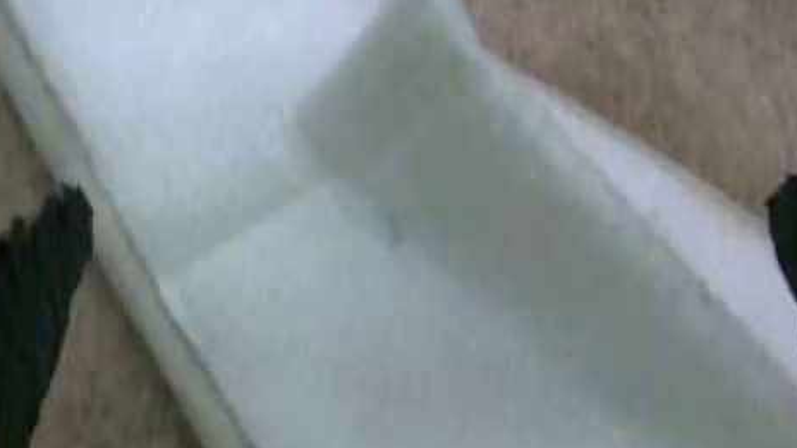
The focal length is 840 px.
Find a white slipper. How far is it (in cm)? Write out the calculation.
Position in the image: (483, 359)
Endpoints: (199, 434), (678, 168)
Size in the image = sqrt((678 - 199)^2 + (434 - 168)^2) = 548 px
Real size ≈ 11.9 cm
Distance = focal length * real size / size in the image = 840 * 11.9 / 548 = 18.2 cm
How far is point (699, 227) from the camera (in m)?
0.188
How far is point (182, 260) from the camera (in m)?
0.175
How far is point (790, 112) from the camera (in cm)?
24.2
